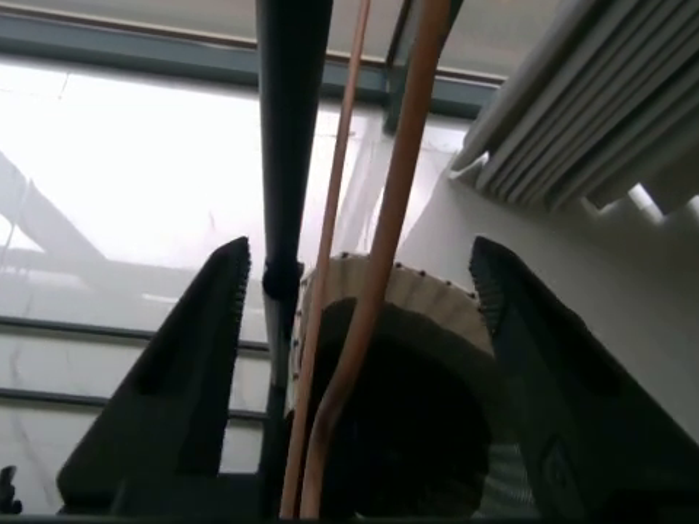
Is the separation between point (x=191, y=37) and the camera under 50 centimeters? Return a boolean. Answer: False
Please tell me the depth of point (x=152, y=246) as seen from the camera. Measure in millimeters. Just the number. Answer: 1027
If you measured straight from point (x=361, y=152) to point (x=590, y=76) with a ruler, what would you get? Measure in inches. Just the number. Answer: 20.1
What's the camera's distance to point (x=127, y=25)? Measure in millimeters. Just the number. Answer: 1080
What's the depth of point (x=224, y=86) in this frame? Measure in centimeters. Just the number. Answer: 115.3
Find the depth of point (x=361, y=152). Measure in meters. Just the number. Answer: 1.169
